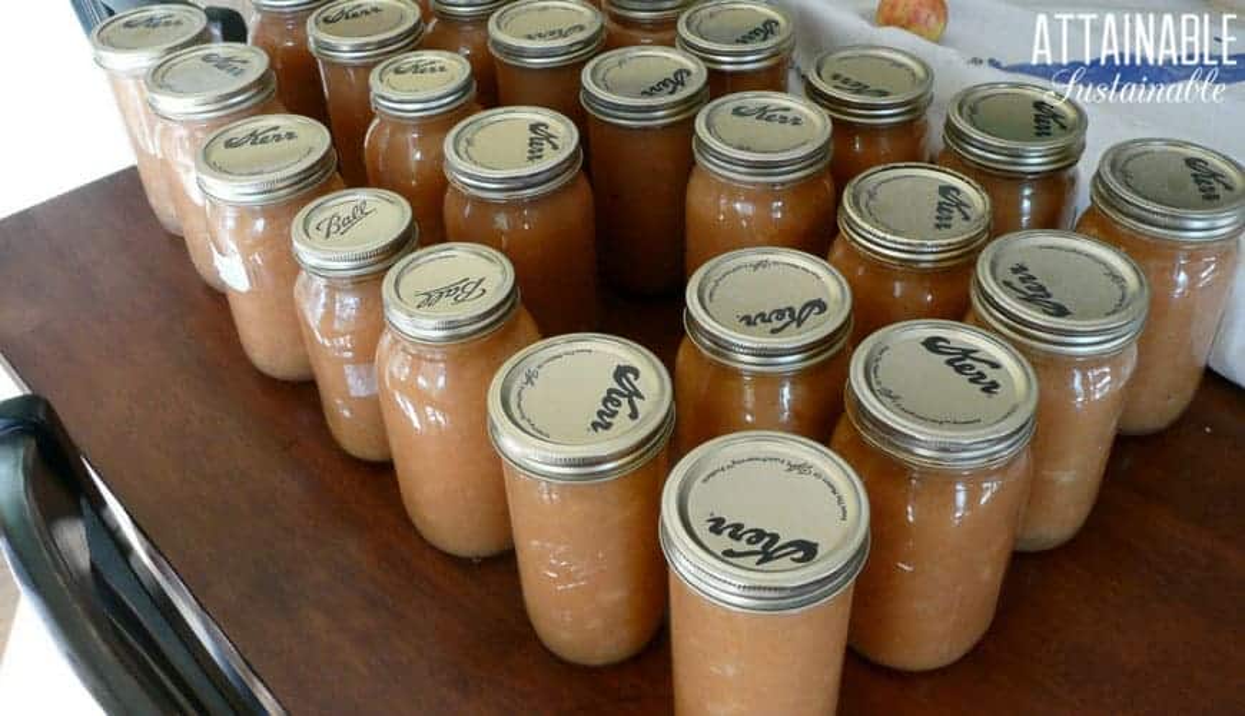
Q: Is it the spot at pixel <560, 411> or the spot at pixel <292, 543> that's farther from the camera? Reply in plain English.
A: The spot at pixel <292, 543>, by depth.
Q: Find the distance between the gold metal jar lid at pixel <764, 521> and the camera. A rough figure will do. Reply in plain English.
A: 738mm or so.
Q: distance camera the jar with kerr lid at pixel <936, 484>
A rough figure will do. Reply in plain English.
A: It's 779mm away.
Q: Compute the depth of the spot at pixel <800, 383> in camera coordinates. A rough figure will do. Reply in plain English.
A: The spot at pixel <800, 383> sits about 835mm away.
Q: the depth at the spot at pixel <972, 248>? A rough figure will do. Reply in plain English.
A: Looks like 878mm.
